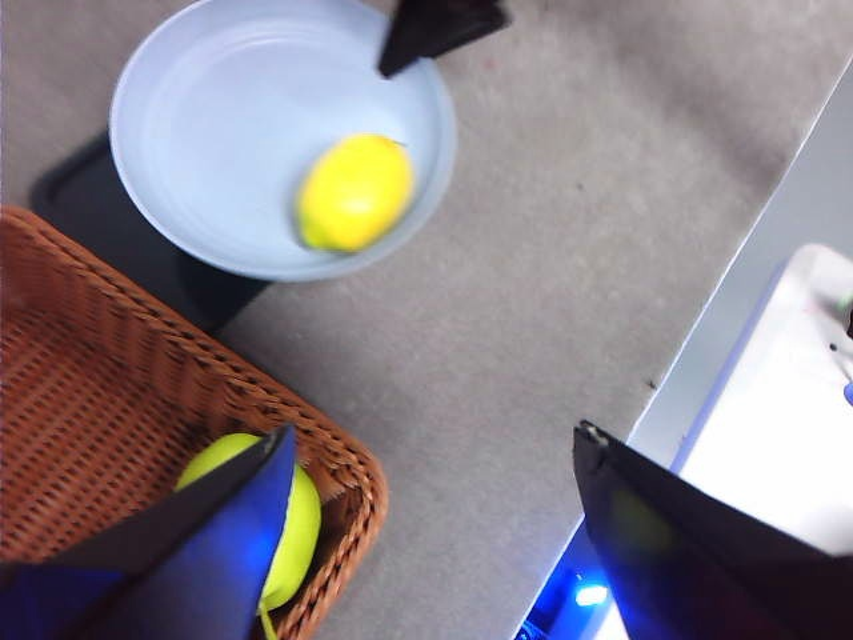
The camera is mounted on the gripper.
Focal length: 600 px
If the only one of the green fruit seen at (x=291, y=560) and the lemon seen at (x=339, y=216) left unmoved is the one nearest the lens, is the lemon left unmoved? No
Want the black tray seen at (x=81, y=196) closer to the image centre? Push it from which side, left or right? Left
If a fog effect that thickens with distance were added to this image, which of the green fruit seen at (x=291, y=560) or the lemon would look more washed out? The lemon
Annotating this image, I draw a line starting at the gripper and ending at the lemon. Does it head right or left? Left
